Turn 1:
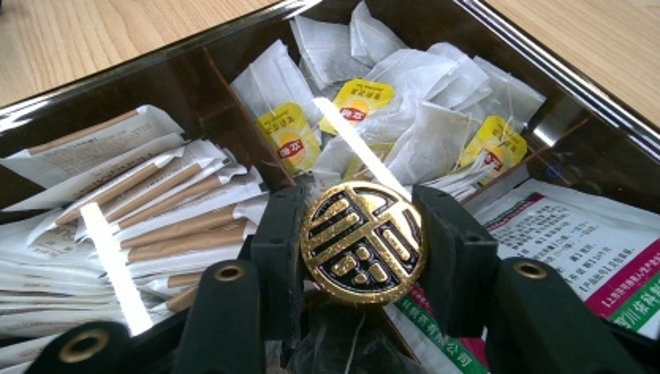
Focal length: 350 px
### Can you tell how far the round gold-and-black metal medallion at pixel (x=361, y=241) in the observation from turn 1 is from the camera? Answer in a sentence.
Along the camera's viewing axis, the round gold-and-black metal medallion at pixel (x=361, y=241) in the observation from turn 1 is 87 mm out.

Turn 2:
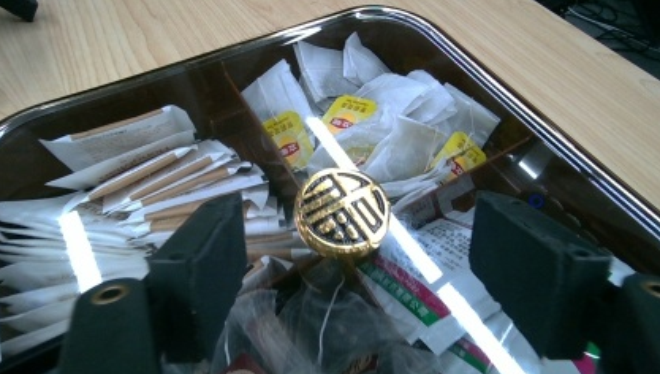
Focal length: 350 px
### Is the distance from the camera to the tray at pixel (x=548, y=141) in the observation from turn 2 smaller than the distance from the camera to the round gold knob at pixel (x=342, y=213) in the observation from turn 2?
no

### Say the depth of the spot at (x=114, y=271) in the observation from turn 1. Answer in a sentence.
The camera depth at the spot at (x=114, y=271) in the observation from turn 1 is 118 mm.

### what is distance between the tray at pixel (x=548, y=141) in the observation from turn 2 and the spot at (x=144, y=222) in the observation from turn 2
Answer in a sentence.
distance from the tray at pixel (x=548, y=141) in the observation from turn 2 to the spot at (x=144, y=222) in the observation from turn 2 is roughly 200 mm

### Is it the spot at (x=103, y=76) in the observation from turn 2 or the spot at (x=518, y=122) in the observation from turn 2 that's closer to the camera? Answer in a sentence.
Between the spot at (x=103, y=76) in the observation from turn 2 and the spot at (x=518, y=122) in the observation from turn 2, the lens is nearest to the spot at (x=518, y=122) in the observation from turn 2.

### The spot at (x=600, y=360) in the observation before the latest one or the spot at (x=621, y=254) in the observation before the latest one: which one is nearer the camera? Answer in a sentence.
Between the spot at (x=600, y=360) in the observation before the latest one and the spot at (x=621, y=254) in the observation before the latest one, the one more in the foreground is the spot at (x=600, y=360) in the observation before the latest one.

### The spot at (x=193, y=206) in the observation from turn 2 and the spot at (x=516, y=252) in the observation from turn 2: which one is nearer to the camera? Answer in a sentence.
Comparing how far the spot at (x=193, y=206) in the observation from turn 2 and the spot at (x=516, y=252) in the observation from turn 2 are from the camera, the nearer is the spot at (x=516, y=252) in the observation from turn 2.

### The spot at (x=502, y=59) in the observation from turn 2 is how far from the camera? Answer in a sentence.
The distance from the camera to the spot at (x=502, y=59) in the observation from turn 2 is 300 mm.

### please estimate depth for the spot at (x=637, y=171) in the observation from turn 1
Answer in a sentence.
The distance between the lens and the spot at (x=637, y=171) in the observation from turn 1 is 141 mm.

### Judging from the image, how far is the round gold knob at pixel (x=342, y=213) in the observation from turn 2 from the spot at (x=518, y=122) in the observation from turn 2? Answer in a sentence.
From the round gold knob at pixel (x=342, y=213) in the observation from turn 2 to the spot at (x=518, y=122) in the observation from turn 2 it is 128 mm.

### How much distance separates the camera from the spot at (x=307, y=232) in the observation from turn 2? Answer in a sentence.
Seen from the camera, the spot at (x=307, y=232) in the observation from turn 2 lies at a depth of 111 mm.

